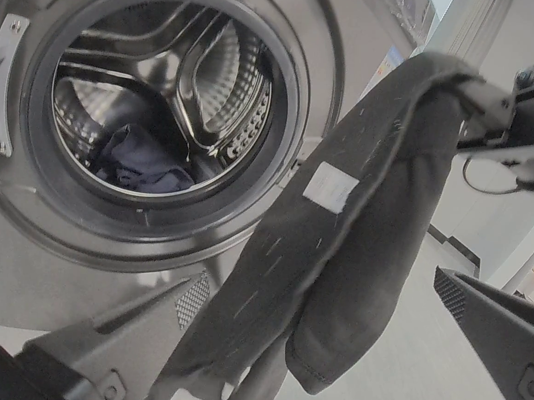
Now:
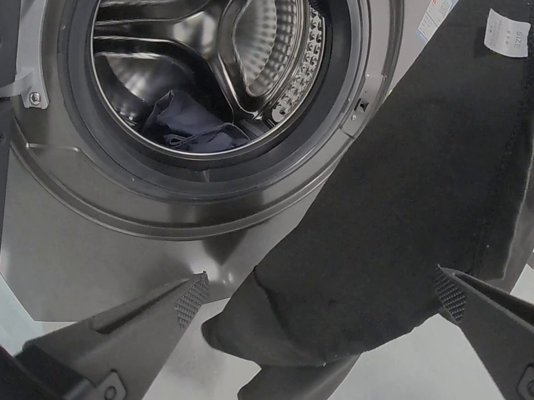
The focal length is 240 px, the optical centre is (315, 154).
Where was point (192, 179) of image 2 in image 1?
[133, 222]
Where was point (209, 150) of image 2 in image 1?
[155, 190]
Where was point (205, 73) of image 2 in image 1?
[164, 108]
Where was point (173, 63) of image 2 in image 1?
[134, 96]
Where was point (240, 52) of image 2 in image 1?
[201, 90]
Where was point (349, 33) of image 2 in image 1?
[287, 103]
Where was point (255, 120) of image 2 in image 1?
[208, 157]
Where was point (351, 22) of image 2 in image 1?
[287, 95]
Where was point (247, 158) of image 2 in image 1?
[189, 202]
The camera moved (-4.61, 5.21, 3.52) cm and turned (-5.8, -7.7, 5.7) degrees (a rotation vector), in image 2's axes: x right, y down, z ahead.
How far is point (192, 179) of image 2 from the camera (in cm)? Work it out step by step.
In image 1: (133, 222)
Lens distortion: too large to triangulate
Depth by eye ≈ 26.7 cm
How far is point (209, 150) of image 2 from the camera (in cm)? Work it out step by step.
In image 1: (155, 190)
Lens distortion: too large to triangulate
Depth by eye ≈ 34.4 cm
